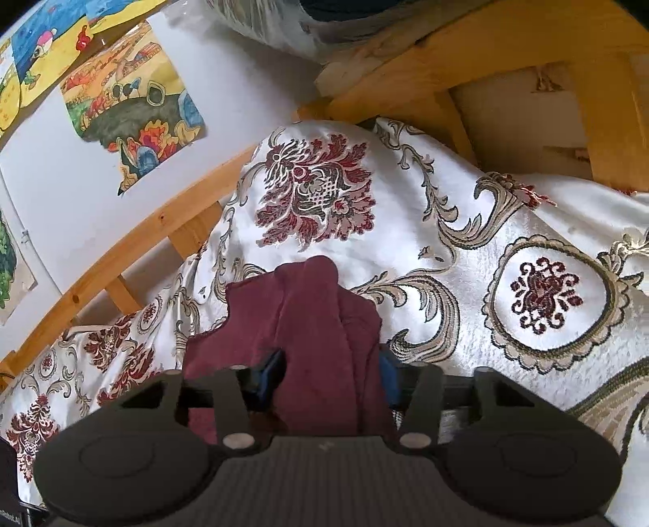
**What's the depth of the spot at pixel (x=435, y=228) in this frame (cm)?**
The spot at pixel (x=435, y=228) sits about 22.3 cm away.

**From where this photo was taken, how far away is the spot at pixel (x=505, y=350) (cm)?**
10.8 cm.

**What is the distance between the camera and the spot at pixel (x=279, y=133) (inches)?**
It's 15.2 in away.

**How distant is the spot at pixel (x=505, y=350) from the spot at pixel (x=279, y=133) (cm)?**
39.4 cm or so.

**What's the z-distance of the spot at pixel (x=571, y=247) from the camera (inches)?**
4.1 in from the camera.

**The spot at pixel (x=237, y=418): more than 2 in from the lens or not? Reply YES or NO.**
YES

